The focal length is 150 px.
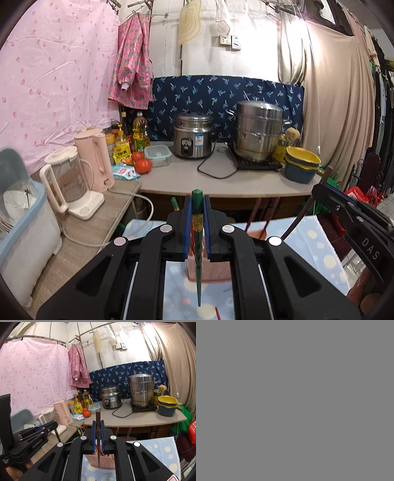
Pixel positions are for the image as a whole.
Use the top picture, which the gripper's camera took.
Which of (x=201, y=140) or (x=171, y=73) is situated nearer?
(x=201, y=140)

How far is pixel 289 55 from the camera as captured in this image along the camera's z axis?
0.822 meters

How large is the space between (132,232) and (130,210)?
0.230 m

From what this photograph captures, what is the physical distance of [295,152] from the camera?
77.4cm

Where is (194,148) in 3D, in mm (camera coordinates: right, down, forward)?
(-17, -65, 871)

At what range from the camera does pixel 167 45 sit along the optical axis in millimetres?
948

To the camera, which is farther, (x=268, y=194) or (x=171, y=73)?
(x=171, y=73)

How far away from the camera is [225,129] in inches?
45.29

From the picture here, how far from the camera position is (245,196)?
2.059 ft

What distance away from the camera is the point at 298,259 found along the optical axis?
0.156 feet

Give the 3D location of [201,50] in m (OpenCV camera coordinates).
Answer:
(0.036, -0.856, 0.967)

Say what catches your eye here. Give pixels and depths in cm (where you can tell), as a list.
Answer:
- blue dotted cloth (307,246): 35.9 cm
- dish rack (22,197)
- counter (246,182): 71.3 cm
- green chopstick (197,246)
- pink utensil holder (209,270): 27.2 cm
- rice cooker (193,137): 84.7 cm

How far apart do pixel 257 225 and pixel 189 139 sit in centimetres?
57.1

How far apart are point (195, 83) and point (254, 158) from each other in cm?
65.0

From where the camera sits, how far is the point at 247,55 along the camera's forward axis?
3.139ft

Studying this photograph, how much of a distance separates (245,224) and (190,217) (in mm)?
494

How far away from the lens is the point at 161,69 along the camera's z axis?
1.033 metres

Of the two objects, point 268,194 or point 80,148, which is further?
point 268,194
